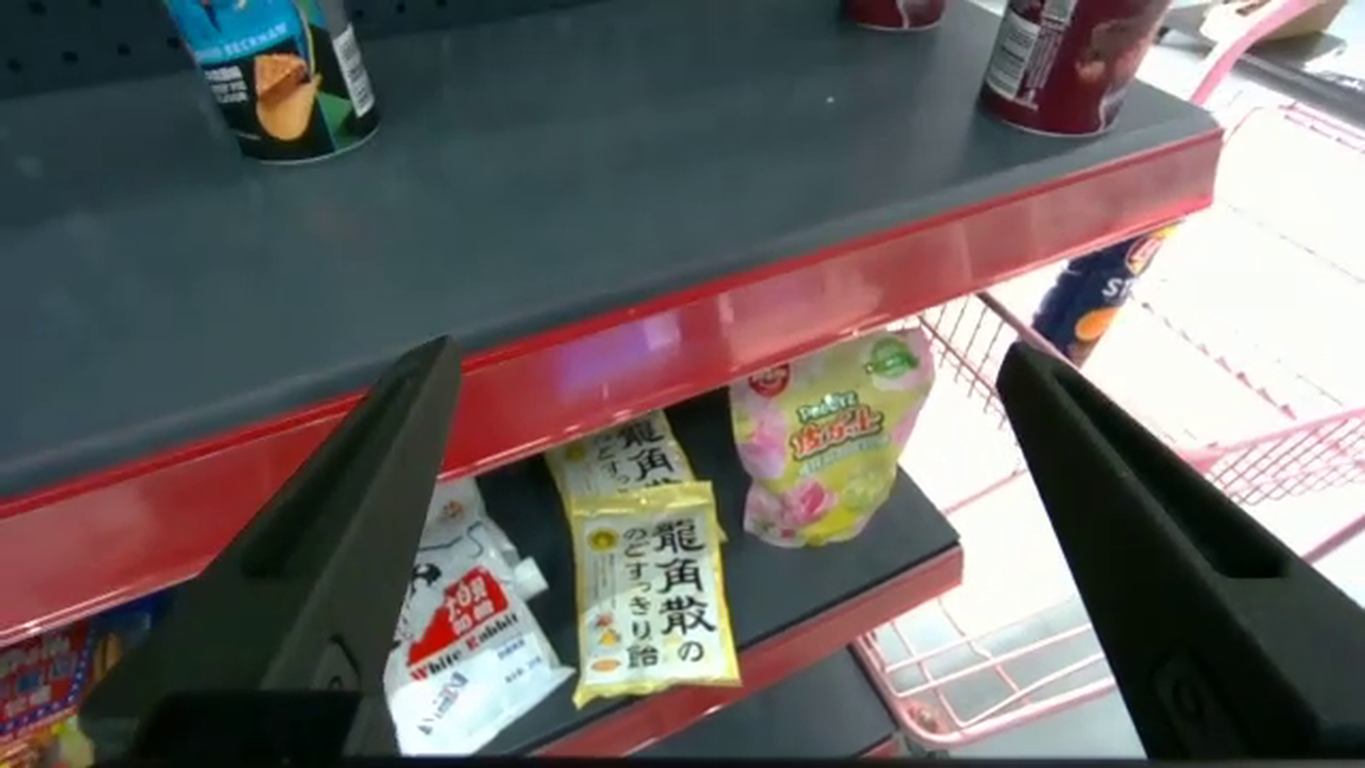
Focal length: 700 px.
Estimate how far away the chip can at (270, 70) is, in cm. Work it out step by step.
Real size ≈ 6.4 cm
Endpoints: (212, 90), (354, 42)
Size in the image = √((354 - 212)² + (90 - 42)²) = 150 px
Depth = focal length × real size / size in the image = 700 × 6.4 / 150 = 29.9 cm
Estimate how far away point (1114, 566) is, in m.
0.096
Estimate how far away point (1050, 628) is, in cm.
116.9
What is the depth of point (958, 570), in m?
0.665
